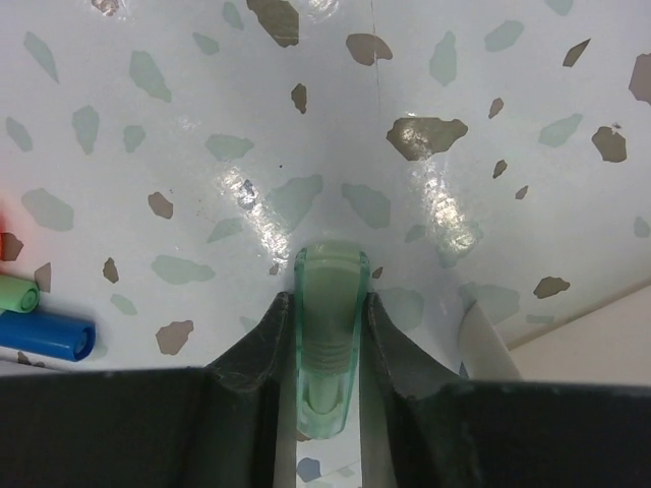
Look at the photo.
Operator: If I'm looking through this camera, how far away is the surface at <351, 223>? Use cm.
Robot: 14.2 cm.
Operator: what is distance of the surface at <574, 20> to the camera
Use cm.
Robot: 11.6 cm.
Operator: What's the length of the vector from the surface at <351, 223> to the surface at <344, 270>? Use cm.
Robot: 1.8 cm.
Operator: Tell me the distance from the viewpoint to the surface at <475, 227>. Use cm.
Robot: 14.0 cm.
